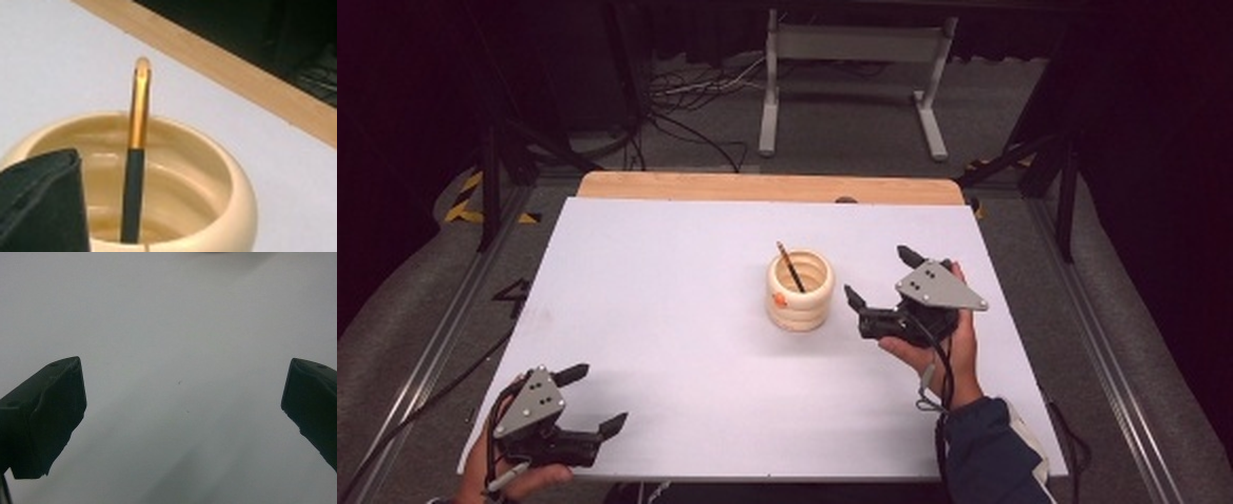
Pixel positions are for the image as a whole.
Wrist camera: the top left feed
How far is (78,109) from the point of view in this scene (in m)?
0.416

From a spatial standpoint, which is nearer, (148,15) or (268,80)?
(268,80)

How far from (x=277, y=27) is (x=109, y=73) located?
128.0 centimetres

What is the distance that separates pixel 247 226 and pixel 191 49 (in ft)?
1.309

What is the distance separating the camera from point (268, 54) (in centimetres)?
169.6

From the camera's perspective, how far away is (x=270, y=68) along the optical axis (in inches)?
68.59

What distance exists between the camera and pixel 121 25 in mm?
599

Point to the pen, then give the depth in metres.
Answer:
(135, 149), 0.207 metres

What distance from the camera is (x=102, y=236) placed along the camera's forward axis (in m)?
0.267

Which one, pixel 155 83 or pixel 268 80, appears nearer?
pixel 155 83

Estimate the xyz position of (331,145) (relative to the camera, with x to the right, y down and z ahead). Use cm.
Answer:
(14.7, 1.7, 45.9)

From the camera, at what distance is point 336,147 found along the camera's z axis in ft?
1.493

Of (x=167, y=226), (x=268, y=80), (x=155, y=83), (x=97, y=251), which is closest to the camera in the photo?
(x=97, y=251)

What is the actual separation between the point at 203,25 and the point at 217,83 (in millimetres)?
1289

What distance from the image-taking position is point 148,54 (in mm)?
509

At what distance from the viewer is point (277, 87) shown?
533 mm

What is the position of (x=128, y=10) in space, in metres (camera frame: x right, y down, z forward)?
(-0.043, -0.134, 0.633)

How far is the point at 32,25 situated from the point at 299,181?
295 mm
